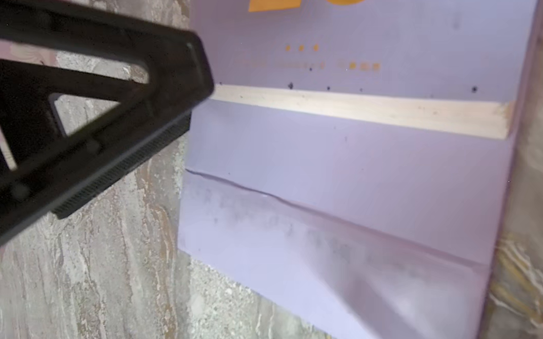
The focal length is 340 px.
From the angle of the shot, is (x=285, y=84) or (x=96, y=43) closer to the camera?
(x=96, y=43)

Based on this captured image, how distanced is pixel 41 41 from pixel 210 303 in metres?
0.13

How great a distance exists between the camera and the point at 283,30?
0.14m

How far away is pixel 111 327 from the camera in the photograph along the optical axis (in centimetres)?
25.1

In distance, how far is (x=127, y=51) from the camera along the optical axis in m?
0.09

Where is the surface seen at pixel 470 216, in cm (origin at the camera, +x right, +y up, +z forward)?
(5.8, -1.3, 9.0)

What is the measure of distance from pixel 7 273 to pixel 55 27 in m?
0.41

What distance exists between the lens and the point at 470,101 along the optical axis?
0.08m

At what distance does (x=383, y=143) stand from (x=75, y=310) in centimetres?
27.9

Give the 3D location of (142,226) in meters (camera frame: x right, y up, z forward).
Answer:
(-0.074, -0.033, 0.232)

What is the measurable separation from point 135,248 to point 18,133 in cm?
8.6

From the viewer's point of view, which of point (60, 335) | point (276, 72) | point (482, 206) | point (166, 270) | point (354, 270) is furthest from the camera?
point (60, 335)

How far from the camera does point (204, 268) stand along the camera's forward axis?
7.30 inches

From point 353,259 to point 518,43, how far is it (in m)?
0.08

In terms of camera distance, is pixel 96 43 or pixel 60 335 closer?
pixel 96 43

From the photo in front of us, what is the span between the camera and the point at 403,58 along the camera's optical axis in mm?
98

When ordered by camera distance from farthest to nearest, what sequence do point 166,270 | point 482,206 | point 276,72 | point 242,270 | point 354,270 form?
point 166,270 → point 242,270 → point 276,72 → point 354,270 → point 482,206

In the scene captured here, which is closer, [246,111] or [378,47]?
[378,47]

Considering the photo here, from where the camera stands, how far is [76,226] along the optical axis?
0.992 feet

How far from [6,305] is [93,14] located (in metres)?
0.43

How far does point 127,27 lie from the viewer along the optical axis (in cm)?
9.3

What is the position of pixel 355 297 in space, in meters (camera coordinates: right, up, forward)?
(0.030, -0.042, 0.116)

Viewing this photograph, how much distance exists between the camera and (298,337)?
137mm
